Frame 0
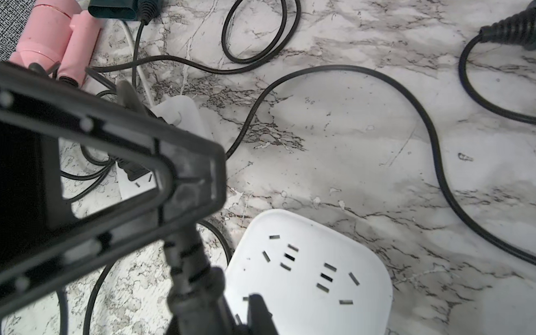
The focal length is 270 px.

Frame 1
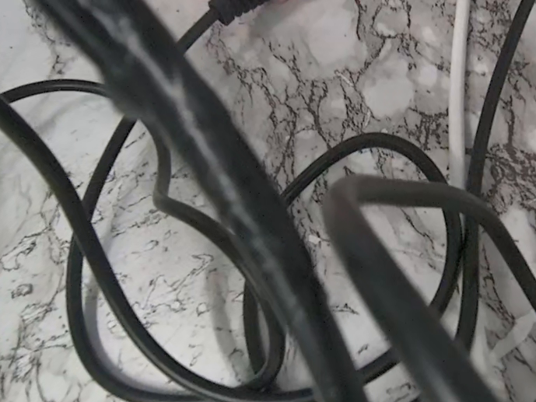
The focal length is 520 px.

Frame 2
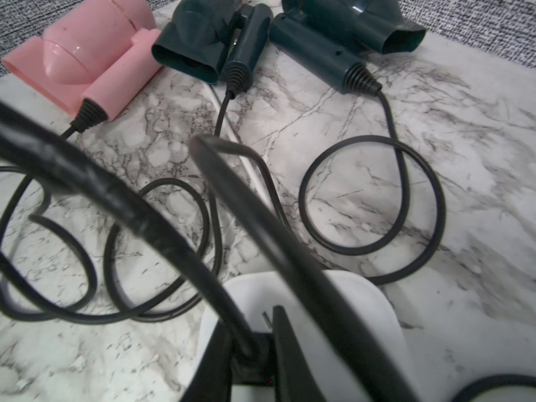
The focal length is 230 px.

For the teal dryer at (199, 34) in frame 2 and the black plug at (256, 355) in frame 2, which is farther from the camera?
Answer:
the teal dryer
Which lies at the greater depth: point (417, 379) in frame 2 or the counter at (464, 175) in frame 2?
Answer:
the counter at (464, 175) in frame 2
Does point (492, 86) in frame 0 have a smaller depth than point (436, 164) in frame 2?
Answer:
no
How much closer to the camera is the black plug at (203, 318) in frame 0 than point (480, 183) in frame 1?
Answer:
10.6 cm
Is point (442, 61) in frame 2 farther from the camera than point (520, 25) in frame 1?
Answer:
yes
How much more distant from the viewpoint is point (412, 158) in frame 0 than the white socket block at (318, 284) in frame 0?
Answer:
4.9 cm
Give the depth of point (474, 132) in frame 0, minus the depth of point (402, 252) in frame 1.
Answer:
5.1 cm
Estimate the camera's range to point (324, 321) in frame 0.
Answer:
17.5 cm
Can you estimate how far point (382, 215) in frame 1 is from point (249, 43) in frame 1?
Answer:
11.7 cm
